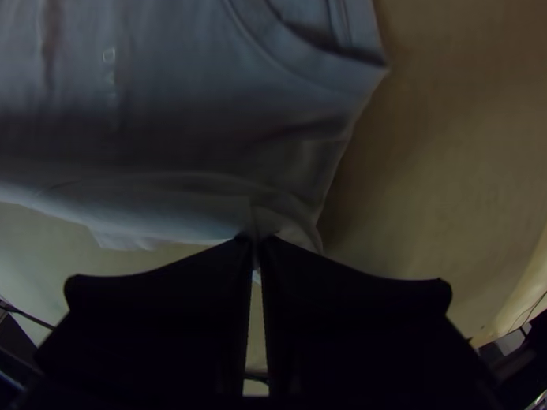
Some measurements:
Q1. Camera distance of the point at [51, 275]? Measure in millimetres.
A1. Approximately 229 millimetres.

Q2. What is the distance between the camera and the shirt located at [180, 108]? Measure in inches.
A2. About 5.9 inches from the camera.

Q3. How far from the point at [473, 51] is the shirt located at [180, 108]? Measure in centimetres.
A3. Roughly 21.2 centimetres.

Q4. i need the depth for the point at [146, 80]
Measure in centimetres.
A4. That's 14.1 centimetres.

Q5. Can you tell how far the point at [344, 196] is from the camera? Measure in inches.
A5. About 7.2 inches from the camera.

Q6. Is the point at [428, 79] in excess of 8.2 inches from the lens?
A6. Nope.

